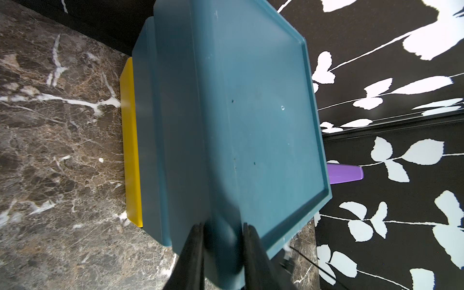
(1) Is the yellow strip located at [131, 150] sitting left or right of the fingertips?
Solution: left
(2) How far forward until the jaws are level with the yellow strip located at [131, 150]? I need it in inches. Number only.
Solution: 5.2
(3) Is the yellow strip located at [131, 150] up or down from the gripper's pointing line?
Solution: down
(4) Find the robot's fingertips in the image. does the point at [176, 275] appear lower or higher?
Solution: lower
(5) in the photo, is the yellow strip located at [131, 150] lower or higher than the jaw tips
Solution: higher
